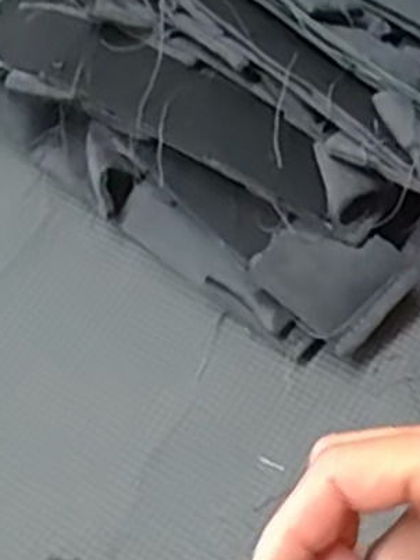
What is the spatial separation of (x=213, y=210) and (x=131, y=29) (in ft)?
0.308

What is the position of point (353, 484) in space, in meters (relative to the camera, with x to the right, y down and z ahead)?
(0.035, 0.050, 0.233)

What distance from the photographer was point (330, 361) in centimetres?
38.1

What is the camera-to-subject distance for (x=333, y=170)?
382mm

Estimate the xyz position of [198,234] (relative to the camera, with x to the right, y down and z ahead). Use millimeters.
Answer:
(-5, -19, 413)

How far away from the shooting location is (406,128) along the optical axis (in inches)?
14.51

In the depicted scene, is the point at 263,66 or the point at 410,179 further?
the point at 263,66

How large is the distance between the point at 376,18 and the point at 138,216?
0.146m

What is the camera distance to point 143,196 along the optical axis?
0.420m

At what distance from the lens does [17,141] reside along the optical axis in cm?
44.7

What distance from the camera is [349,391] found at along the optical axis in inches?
14.81

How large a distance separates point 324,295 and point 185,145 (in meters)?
0.088

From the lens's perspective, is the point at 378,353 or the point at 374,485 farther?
the point at 378,353

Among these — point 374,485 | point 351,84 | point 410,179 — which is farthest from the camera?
point 351,84

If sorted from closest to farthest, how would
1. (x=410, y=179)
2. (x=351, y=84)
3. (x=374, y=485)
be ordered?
(x=374, y=485)
(x=410, y=179)
(x=351, y=84)

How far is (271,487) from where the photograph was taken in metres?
0.363

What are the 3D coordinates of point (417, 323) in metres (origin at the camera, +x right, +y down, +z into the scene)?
(0.084, 0.017, 0.387)

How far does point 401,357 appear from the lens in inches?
14.96

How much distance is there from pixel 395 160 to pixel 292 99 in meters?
0.057

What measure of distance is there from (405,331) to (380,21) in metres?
0.155

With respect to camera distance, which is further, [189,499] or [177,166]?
[177,166]

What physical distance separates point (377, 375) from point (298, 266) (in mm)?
55

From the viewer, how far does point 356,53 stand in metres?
0.398
